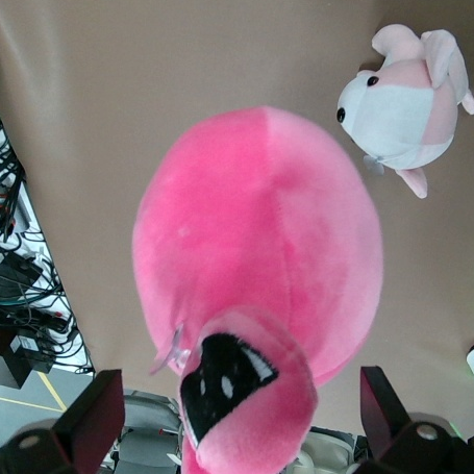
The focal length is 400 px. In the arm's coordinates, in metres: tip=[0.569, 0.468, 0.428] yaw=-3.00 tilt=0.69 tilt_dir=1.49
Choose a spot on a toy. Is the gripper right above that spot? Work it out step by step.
Toy: pixel (397, 110)
Spot straight below the gripper: (242, 374)
Gap right in the picture ~ 0.082 m
Gap up in the picture ~ -0.025 m (as if seen from straight overhead; perspective puts the point's pixel above the landing spot)
Picture right, in the arm's axes = (cos(yaw), sin(yaw)) = (cos(-3.00), sin(-3.00)) = (-0.990, -0.141)
Picture up, in the arm's axes = (-sin(yaw), cos(yaw)) = (0.141, -0.990)
Move = gap right * picture right + gap up * picture up = 0.082 * (-0.990, -0.141) + (-0.025) * (0.141, -0.990) = (-0.085, 0.013) m
New position = tip + move = (0.569, 0.468) + (-0.085, 0.013) = (0.484, 0.481) m
Distance to move = sqrt((-0.085)**2 + 0.013**2) = 0.086 m
Lined up (within 0.02 m)? 0.086 >= 0.02, so no
